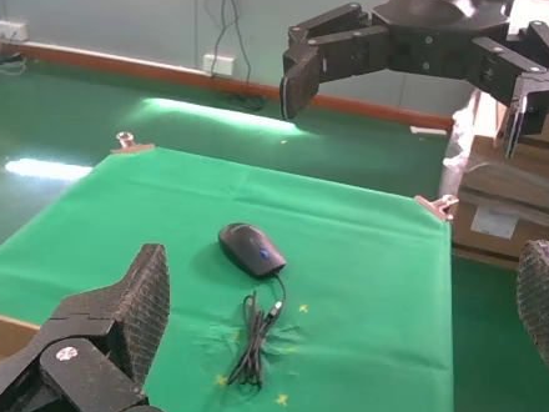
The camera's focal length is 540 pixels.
I want to know how far the mouse is from the camera. Answer in m. No need to be exact. 0.7
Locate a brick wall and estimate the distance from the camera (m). no brick wall in view
